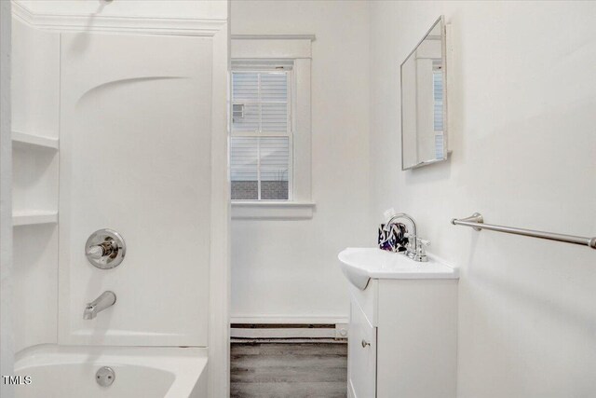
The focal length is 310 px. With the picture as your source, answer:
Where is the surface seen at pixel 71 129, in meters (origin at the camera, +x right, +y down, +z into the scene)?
(-0.96, -0.29, 1.32)

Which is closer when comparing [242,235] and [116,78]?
[116,78]

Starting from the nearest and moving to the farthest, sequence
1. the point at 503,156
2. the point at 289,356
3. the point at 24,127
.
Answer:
the point at 503,156 → the point at 24,127 → the point at 289,356

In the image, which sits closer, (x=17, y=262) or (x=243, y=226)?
(x=17, y=262)

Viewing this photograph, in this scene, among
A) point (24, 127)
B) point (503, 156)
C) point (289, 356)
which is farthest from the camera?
point (289, 356)

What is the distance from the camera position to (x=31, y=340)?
1300 millimetres

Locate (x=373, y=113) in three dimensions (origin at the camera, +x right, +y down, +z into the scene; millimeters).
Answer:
(594, -671, 2439)

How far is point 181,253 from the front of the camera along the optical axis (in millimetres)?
1325

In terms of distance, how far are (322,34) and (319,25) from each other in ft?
0.24

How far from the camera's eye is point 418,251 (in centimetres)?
144

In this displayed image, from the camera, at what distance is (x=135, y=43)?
1308 millimetres

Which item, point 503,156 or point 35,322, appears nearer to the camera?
point 503,156

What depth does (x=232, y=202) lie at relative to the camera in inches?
99.2

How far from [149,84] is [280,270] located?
1.71 m

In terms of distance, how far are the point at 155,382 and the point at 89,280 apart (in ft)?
1.67

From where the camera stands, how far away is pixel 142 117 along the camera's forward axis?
1316 millimetres

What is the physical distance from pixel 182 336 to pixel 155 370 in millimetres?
149

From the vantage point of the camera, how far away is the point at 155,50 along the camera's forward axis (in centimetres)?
131

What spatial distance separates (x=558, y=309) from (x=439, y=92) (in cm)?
91

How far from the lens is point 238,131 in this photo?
260 centimetres

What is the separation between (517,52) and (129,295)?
1624 mm

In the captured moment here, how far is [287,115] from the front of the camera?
260 centimetres

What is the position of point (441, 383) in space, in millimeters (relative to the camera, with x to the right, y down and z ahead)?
(535, 686, 1158)
